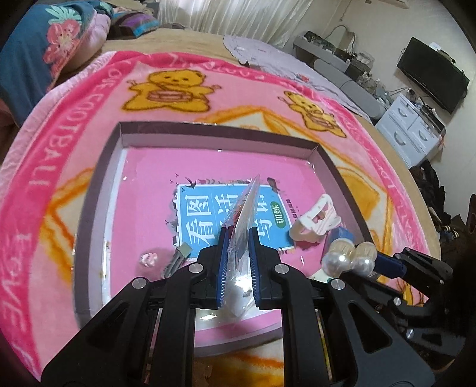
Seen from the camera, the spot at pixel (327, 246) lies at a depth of 193 mm.
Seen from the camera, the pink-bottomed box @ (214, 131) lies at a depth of 227 mm.
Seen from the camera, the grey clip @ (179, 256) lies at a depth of 130 mm.
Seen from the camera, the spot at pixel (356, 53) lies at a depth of 1439 mm.
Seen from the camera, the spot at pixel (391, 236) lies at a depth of 264 mm.
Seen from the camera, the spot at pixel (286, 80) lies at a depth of 529 mm.
